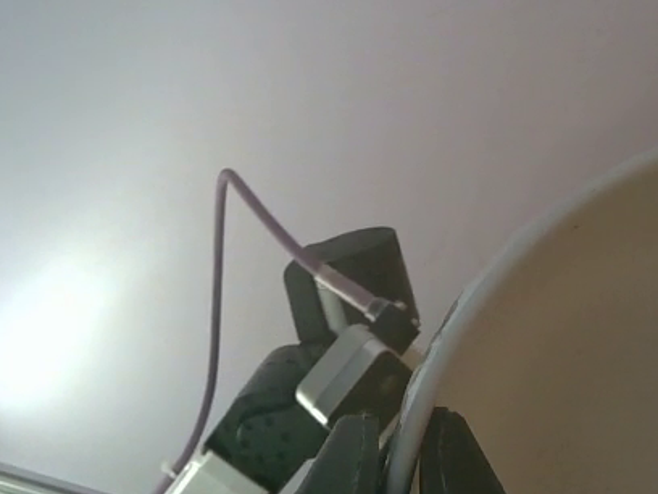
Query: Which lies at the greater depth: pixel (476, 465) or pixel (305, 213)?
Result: Looks like pixel (305, 213).
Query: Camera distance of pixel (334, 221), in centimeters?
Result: Roughly 71.1 centimetres.
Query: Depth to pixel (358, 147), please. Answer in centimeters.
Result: Depth: 67.9 centimetres.
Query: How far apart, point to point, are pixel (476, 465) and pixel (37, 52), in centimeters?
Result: Looks like 77.8 centimetres.
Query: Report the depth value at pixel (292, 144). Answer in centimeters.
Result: Close to 69.4 centimetres.
